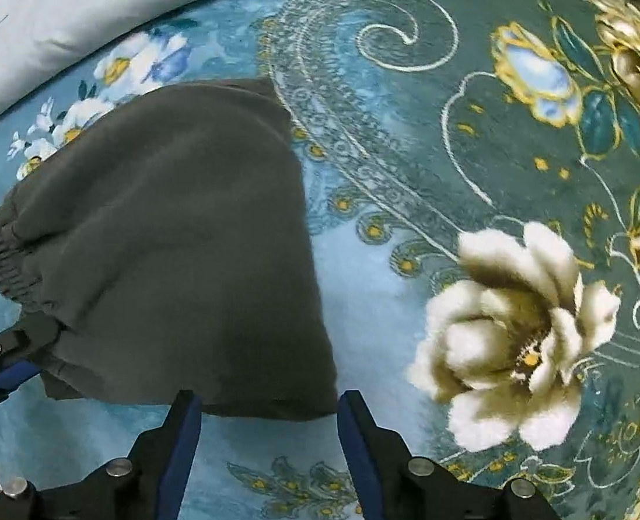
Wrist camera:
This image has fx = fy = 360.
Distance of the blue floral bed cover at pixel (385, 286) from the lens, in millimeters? Approx. 218 millimeters
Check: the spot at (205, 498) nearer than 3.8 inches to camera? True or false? False
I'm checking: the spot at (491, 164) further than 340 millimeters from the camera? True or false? False
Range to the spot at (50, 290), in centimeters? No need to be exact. Approx. 16 centimeters
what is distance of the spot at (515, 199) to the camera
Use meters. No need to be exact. Approx. 0.21 meters
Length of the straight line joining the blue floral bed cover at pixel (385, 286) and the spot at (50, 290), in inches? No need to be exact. Approx. 8 inches
